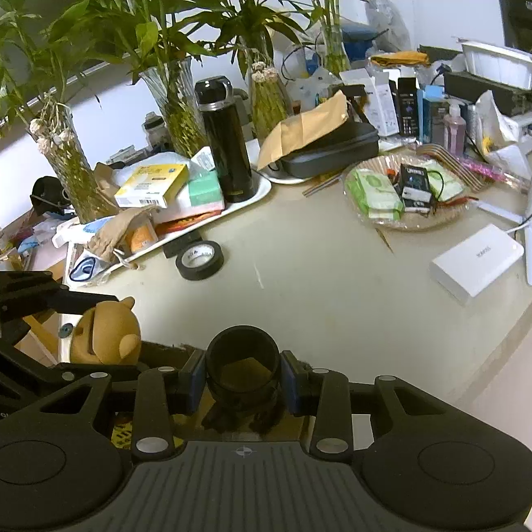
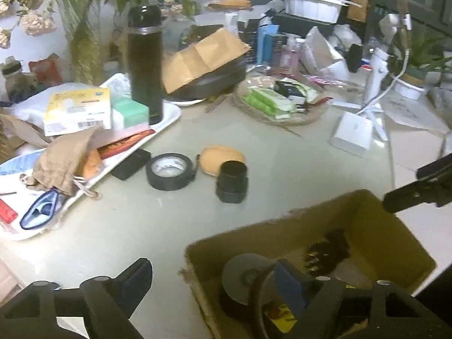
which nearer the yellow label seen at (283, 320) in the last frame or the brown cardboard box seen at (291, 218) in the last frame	The yellow label.
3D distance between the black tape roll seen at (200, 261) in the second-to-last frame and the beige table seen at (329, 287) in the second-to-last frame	20.9 cm.
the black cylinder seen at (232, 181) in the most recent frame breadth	4.4 cm.
